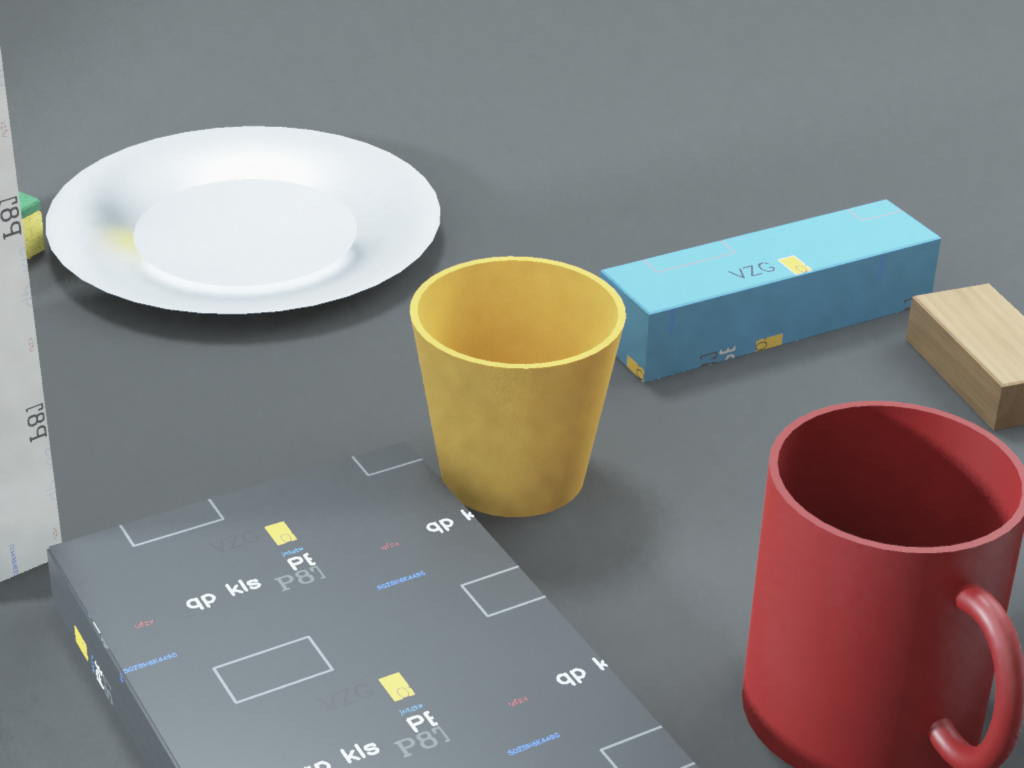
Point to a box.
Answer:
[770,288]

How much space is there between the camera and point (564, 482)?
0.850 metres

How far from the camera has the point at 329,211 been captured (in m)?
1.070

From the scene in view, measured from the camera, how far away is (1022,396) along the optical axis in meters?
0.911

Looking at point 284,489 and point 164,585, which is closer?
point 164,585

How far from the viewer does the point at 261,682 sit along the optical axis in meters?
0.720

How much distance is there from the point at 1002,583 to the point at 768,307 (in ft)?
0.958

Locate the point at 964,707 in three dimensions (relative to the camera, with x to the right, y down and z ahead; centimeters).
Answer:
(16.2, 11.5, 71.2)

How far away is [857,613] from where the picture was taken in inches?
26.80

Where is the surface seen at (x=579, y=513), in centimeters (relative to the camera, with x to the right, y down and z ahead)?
(2.9, 5.6, 85.7)

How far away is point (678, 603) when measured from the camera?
80.8 centimetres

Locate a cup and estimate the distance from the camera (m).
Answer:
(515, 410), 0.812 m

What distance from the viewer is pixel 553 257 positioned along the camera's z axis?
1043 mm

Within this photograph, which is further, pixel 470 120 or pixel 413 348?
pixel 470 120

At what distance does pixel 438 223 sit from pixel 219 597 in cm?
33.3

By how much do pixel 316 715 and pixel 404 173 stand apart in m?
0.447

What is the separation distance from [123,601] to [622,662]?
0.193 m

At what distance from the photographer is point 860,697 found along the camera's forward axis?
69.9 centimetres

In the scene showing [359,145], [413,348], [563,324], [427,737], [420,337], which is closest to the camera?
[427,737]
